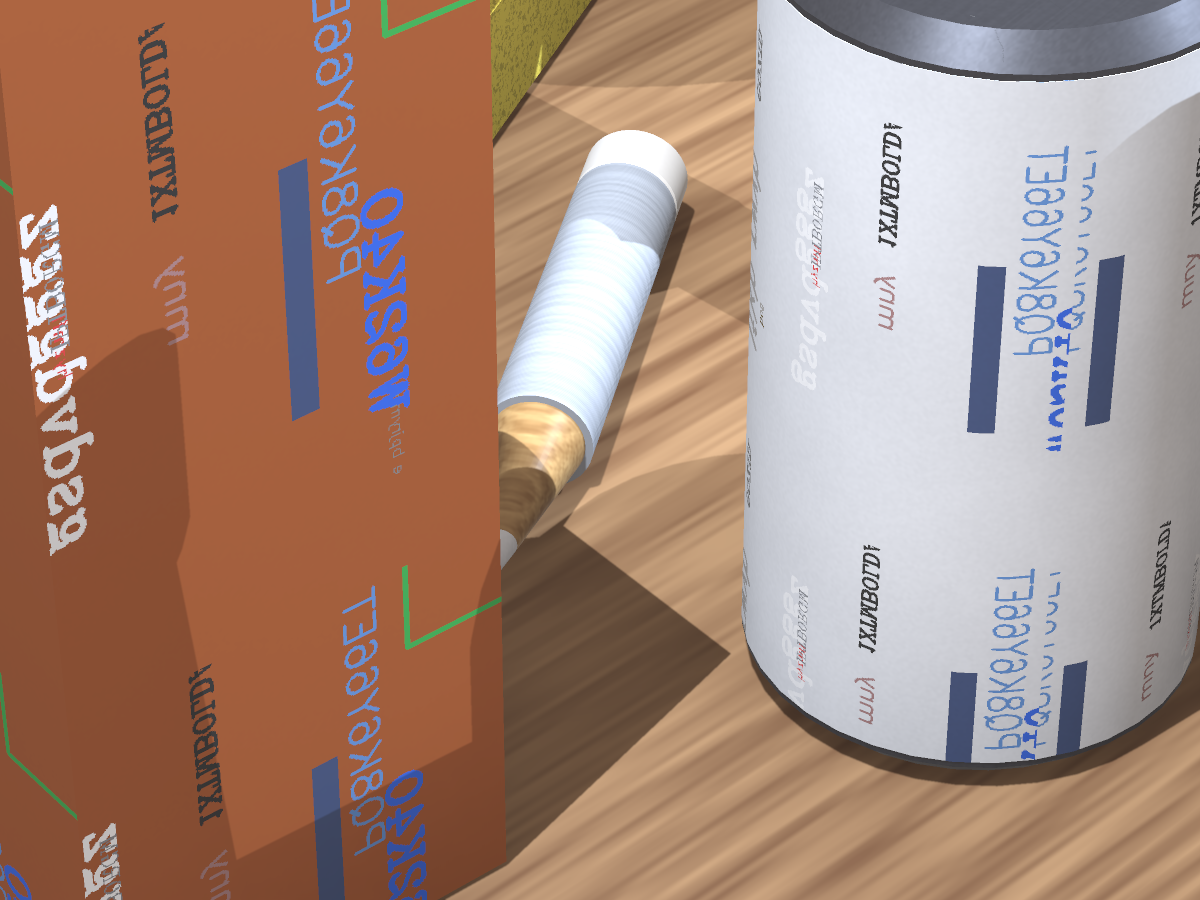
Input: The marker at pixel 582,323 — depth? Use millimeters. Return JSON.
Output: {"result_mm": 649}
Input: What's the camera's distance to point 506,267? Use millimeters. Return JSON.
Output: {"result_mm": 691}
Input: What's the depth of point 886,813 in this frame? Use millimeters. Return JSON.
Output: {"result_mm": 585}
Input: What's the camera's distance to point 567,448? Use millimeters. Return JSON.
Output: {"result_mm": 632}
